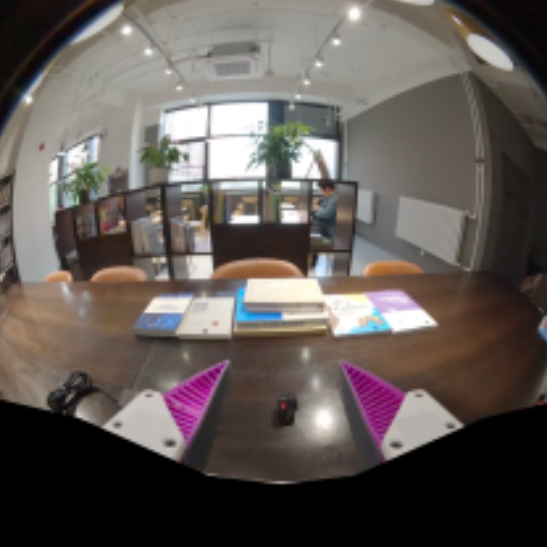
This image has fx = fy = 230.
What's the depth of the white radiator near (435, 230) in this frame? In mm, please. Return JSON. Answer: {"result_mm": 2645}
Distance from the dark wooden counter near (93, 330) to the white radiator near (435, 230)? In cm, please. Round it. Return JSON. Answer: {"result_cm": 368}
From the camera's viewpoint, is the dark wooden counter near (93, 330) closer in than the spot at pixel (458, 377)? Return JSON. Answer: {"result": false}
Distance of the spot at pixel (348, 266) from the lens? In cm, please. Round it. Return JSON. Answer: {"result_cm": 205}
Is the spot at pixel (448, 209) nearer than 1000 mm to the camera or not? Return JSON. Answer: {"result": false}
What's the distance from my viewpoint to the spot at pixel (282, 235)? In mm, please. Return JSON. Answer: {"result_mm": 1819}
